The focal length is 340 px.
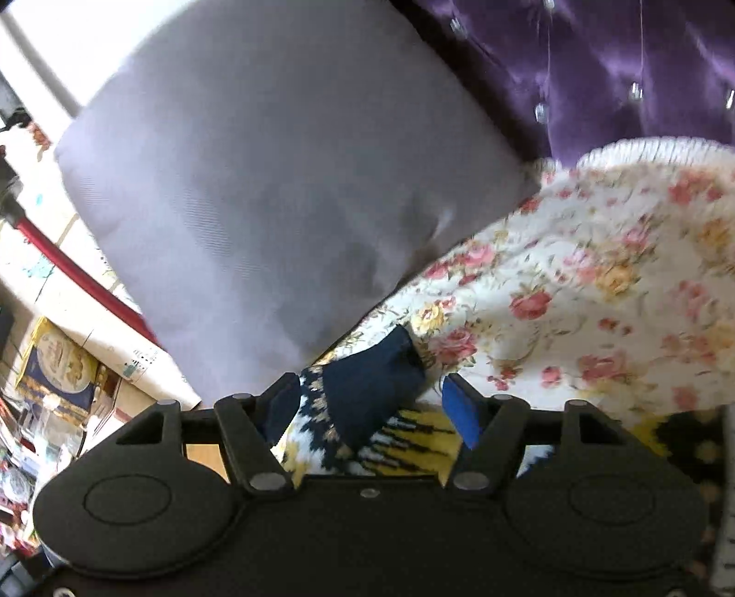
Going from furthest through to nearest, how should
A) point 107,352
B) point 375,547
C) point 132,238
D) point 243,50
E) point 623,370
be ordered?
point 107,352 > point 132,238 > point 243,50 > point 623,370 > point 375,547

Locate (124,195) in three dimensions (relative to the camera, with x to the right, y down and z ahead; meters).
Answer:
(-0.164, -0.070, 0.180)

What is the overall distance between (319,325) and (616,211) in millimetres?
216

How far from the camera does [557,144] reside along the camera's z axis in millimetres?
272

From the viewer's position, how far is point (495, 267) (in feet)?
0.666

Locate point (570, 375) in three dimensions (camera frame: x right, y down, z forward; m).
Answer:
(0.093, 0.035, 0.135)

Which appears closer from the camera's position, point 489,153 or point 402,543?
point 402,543

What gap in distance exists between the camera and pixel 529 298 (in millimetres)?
175

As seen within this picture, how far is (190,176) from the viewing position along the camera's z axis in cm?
17.7

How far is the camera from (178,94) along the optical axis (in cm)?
16.4

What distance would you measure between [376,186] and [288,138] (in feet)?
0.196

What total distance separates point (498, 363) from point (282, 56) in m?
0.217

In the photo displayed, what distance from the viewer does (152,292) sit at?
0.669 ft

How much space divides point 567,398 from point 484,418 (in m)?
0.068

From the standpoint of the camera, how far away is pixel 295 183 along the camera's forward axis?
0.614 feet

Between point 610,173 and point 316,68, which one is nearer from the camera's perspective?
point 316,68

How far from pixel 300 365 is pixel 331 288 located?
6.0 cm

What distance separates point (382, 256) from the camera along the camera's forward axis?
0.692 ft

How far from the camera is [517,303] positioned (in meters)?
0.178

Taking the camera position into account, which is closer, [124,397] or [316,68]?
[316,68]

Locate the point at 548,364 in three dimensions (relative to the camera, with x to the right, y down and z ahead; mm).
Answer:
(87, 31, 145)

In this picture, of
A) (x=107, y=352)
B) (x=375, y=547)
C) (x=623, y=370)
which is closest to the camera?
(x=375, y=547)

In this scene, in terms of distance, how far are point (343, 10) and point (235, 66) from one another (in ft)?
0.262
